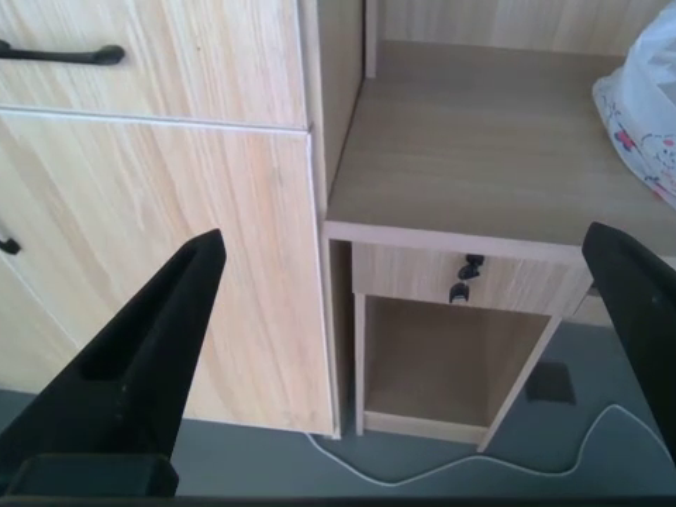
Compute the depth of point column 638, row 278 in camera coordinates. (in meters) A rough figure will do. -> It's about 0.10 m away.
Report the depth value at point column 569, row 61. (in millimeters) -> Approximately 753 mm.
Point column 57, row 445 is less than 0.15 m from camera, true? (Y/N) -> Y
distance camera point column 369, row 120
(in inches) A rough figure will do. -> The depth is 26 in.
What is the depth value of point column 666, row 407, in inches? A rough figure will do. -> Close to 4 in.
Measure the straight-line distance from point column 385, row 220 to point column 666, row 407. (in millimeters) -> Around 435 mm.
